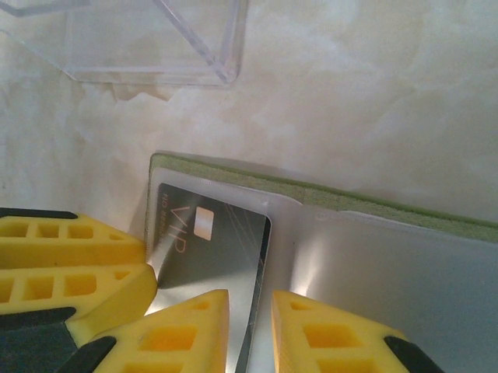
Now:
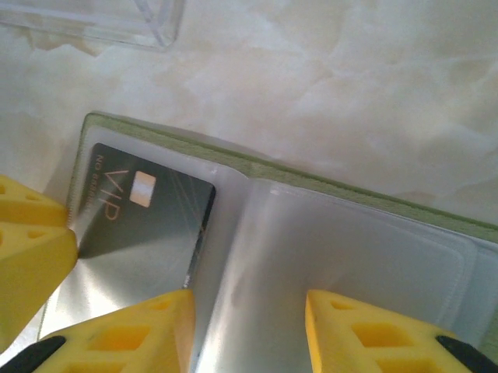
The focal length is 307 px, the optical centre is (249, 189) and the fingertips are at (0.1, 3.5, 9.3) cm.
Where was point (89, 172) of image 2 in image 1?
[158, 210]
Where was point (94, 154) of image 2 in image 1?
[160, 193]
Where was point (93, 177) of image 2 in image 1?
[162, 214]
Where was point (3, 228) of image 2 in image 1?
[95, 273]
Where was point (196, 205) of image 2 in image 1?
[253, 237]
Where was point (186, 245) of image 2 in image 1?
[248, 276]
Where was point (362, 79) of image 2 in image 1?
[452, 91]
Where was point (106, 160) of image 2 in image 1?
[170, 198]
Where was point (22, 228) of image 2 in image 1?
[110, 269]
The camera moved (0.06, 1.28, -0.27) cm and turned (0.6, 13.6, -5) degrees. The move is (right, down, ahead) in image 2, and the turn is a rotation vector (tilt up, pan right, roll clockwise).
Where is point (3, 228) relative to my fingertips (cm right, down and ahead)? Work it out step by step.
Same point in image 1: (95, 273)
Lens distortion: small
Corrected for the turn = (95, 273) rotated by (-0.6, -13.6, 5) degrees = (-20, 272)
Shift in y = 272 - 228 = 44 px
Pixels from centre = 272 - 189 = 83 px
Depth = (focal length * move down - pixels from centre * move ahead) / shift = (307 * 1.28 - 83 * (-0.27)) / 44 = (392.96 - (-22.41)) / 44 = 415.37 / 44 = 9.4 cm
Right of the camera = (x - centre x) * depth / focal length = (3 - 249) * 9.4 / 307 = -7.5 cm
Down from the camera = (y - centre y) * depth / focal length = (228 - 189) * 9.4 / 307 = 1.2 cm
Offset = (right, down, depth) - fingertips = (-7.5, 1.2, 9.4) - (0.1, 3.5, 9.3) = (-7.6, -2.3, 0.1) cm
Between the fingers? no
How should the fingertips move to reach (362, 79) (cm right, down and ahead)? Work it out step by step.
Same point in image 1: (452, 91)
Lens distortion: small
Corrected for the turn = (452, 91) rotated by (-0.6, -13.6, 5) degrees = (366, 119)
Shift in y = 119 - 79 = 40 px
Pixels from centre = 119 - 189 = -70 px
Depth = (focal length * move down - pixels from centre * move ahead) / shift = (307 * 1.28 - (-70) * (-0.27)) / 40 = (392.96 - 18.9) / 40 = 374.06 / 40 = 9.4 cm
Right of the camera = (x - centre x) * depth / focal length = (362 - 249) * 9.4 / 307 = 3.5 cm
Down from the camera = (y - centre y) * depth / focal length = (79 - 189) * 9.4 / 307 = -3.4 cm
Offset = (right, down, depth) - fingertips = (3.5, -3.4, 9.4) - (0.1, 3.5, 9.3) = (3.4, -6.9, 0.1) cm
Between the fingers? no
